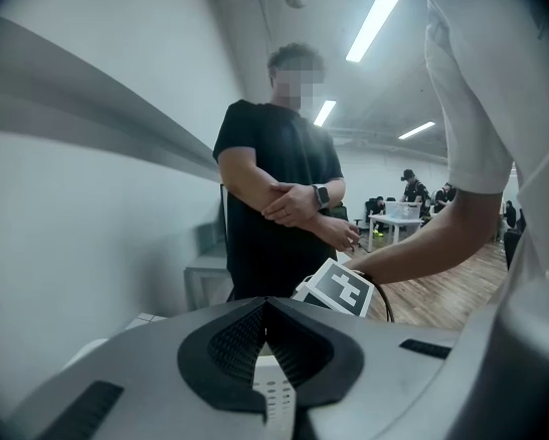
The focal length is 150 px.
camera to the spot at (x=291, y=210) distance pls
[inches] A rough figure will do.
Roughly 15 in.
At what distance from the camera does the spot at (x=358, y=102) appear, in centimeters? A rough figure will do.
Somewhere near 224 cm.
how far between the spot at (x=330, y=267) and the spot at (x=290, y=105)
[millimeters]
approx 601 mm
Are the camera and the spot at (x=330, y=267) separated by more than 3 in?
Yes.
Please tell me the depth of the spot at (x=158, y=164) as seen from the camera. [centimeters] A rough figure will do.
About 55 cm.
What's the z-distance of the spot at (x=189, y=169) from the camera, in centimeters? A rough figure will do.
Approximately 80 cm.
